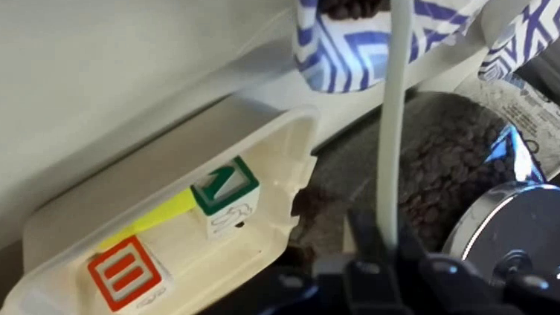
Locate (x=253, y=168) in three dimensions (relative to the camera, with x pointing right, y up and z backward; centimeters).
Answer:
(-1.4, -0.6, -28.6)

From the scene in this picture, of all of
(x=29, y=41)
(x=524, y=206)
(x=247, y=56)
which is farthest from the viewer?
(x=524, y=206)

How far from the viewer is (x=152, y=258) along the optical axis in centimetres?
28.3

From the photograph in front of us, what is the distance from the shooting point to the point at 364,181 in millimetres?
345

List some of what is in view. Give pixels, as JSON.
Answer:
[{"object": "white plastic spoon", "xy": [395, 77]}]

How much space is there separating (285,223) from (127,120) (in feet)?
0.55

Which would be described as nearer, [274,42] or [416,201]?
[274,42]

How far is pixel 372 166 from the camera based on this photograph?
0.35 metres

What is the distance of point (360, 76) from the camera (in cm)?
20.8

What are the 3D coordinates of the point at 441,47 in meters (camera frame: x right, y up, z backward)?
(0.110, 0.075, -0.378)

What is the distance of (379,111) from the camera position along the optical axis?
39.6cm

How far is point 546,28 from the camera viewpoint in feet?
1.37

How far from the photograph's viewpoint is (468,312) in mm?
102

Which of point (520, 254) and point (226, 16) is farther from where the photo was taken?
point (520, 254)

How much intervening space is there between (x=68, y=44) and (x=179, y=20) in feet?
0.13

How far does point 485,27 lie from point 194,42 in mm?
221

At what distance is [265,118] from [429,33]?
0.08 m

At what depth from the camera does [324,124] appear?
13.89 inches
